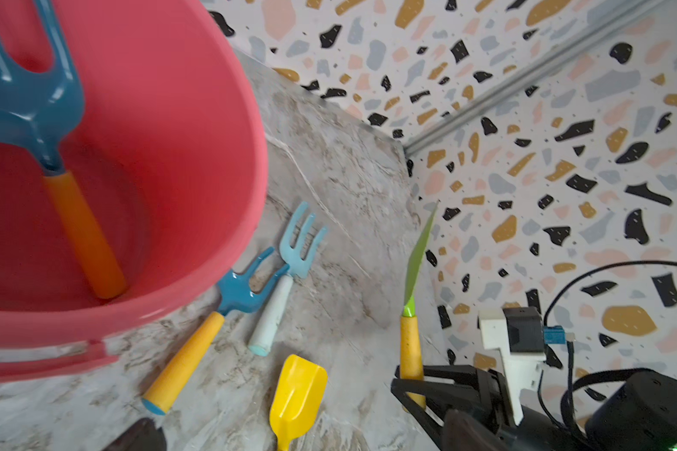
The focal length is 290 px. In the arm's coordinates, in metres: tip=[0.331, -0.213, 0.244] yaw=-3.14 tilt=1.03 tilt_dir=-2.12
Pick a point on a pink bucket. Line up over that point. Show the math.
Pink bucket: pixel (208, 130)
Where the gripper would land: (133, 399)
Offset right in the image ≈ -0.013 m (measured in the arm's xy plane; from this camera angle, the point appears right of the landing spot)
Offset up in the image ≈ 0.175 m
Image right, in the arm's axes = (cos(yaw), sin(yaw)) = (cos(-3.14), sin(-3.14)) = (-1.000, -0.002)
Image up, in the arm's axes = (-sin(yaw), cos(yaw)) = (0.002, -1.000)
Move = offset right × image right + offset up × image up = -0.013 × (-1.000, -0.002) + 0.175 × (0.002, -1.000) = (0.013, -0.175) m
Target = tip + move = (0.331, -0.213) + (0.013, -0.175) = (0.344, -0.388) m
Distance to move = √(0.013² + (-0.175)²) = 0.175 m
Lined up to begin with (within 0.02 m)? 0.175 ≥ 0.02, so no
